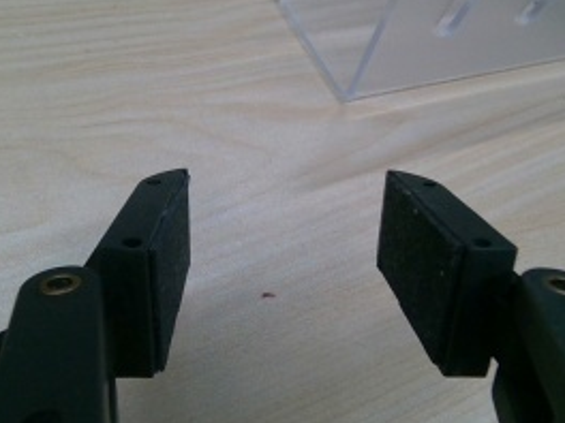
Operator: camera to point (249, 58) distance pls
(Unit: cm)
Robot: 18 centimetres
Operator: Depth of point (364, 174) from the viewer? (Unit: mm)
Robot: 158 millimetres
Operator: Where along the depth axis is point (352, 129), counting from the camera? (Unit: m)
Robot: 0.17 metres
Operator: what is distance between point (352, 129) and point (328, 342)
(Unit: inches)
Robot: 3 inches
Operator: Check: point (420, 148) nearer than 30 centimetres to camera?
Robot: yes
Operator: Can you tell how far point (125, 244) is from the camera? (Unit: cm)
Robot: 7 centimetres
